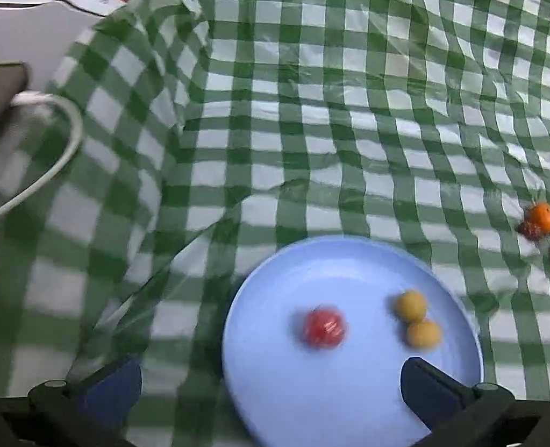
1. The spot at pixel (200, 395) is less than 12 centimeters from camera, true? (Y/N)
N
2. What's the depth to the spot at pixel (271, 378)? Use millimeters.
That's 260 millimeters.
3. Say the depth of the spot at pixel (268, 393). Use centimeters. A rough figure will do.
Looks like 25 centimeters.
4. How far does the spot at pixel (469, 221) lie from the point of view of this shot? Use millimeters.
It's about 402 millimeters away.
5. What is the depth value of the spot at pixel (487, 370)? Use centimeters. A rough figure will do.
29 centimeters.
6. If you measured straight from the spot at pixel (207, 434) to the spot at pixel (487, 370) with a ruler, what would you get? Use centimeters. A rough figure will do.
Somewhere around 23 centimeters.
